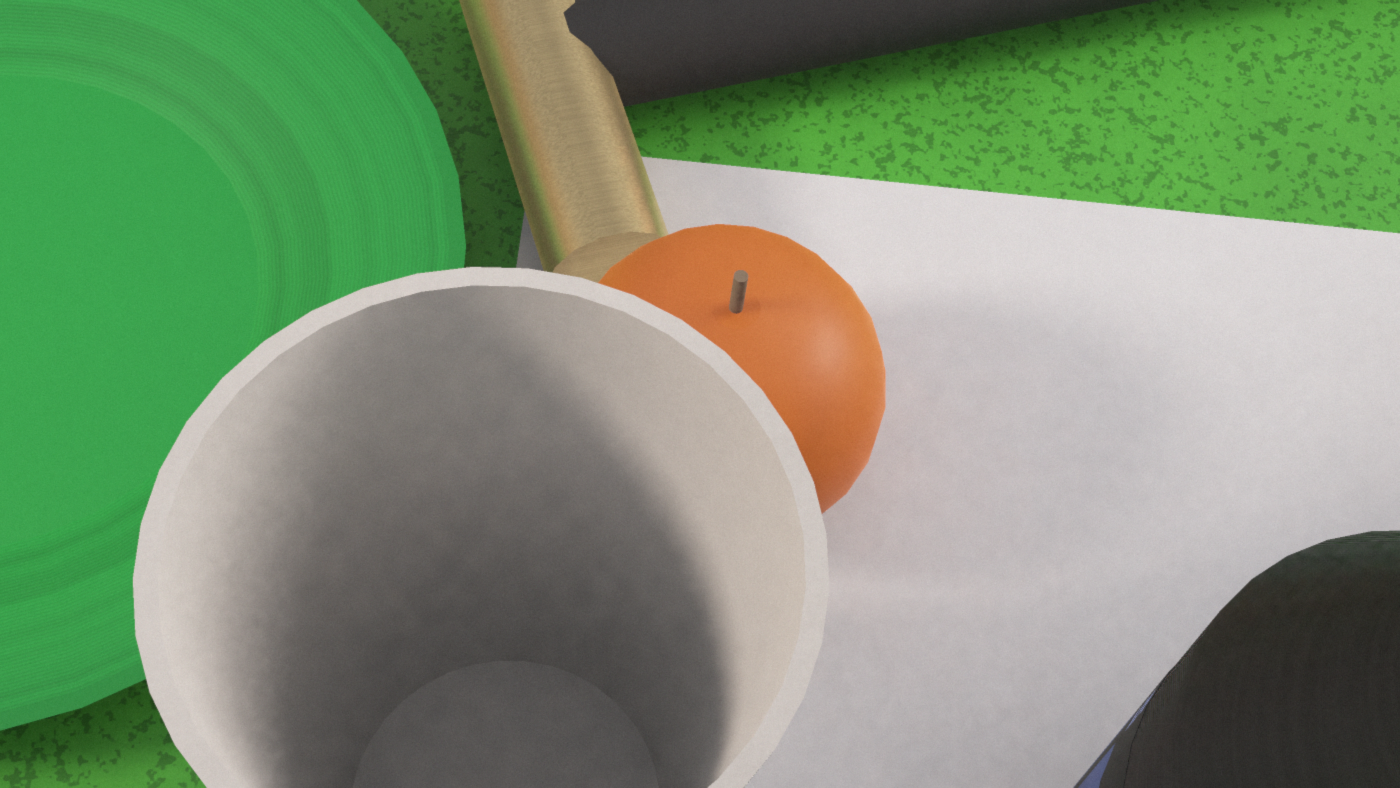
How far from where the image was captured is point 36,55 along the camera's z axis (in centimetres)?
40.0

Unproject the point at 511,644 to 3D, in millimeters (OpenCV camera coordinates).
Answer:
(-34, 46, 334)

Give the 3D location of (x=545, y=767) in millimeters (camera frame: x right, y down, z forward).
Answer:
(-28, 67, 329)

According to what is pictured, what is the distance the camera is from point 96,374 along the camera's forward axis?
36.5cm

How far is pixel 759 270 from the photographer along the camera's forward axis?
324 millimetres

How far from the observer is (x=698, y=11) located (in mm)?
391

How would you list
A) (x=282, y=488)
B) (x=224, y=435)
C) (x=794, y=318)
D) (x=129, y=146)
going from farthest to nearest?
(x=129, y=146)
(x=794, y=318)
(x=282, y=488)
(x=224, y=435)

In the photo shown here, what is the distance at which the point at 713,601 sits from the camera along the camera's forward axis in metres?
0.279

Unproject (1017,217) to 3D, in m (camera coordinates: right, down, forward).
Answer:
(0.070, -0.039, 0.401)

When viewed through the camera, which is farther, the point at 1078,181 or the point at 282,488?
the point at 1078,181

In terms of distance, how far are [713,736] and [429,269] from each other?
12.6 cm

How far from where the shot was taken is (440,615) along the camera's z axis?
1.049ft

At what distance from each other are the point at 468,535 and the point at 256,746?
5.5 cm

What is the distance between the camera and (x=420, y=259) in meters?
0.367

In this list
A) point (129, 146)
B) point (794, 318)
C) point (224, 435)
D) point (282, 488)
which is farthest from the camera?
point (129, 146)

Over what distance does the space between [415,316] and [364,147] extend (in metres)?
0.140

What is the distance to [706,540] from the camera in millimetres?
274

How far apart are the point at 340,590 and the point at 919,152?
0.596 feet

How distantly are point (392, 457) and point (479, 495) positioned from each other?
0.81 inches

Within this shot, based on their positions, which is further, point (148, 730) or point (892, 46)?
point (892, 46)

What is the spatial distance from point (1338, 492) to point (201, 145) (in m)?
0.249

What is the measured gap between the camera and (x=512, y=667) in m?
0.338
